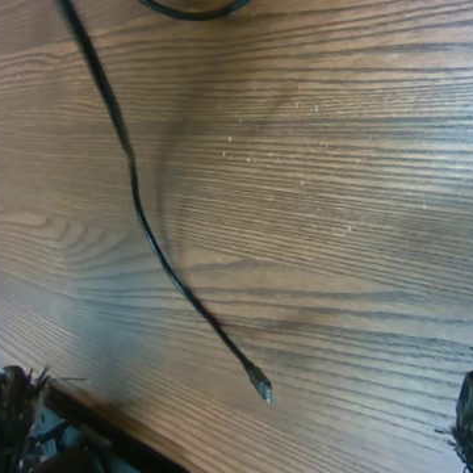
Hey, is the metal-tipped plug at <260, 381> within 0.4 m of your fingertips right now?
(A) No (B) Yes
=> (B)
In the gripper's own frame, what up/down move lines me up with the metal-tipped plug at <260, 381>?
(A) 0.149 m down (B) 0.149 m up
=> (A)
